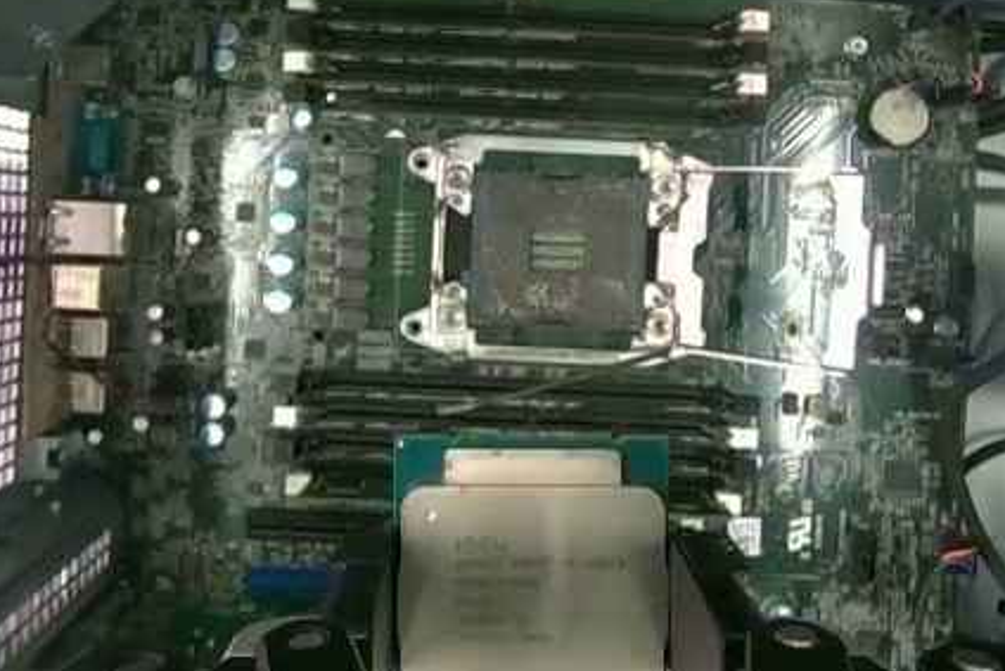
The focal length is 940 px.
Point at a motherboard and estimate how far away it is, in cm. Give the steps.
Location: (408, 205)
Endpoints: (51, 314), (961, 323)
Apparent size = √((961 - 51)² + (323 - 314)²) = 910 px
True size ≈ 30.4 cm
Distance = focal length · true size / apparent size = 940 · 30.4 / 910 = 31.4 cm
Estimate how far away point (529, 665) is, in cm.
14.6
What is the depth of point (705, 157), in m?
0.32
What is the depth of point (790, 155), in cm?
32.3
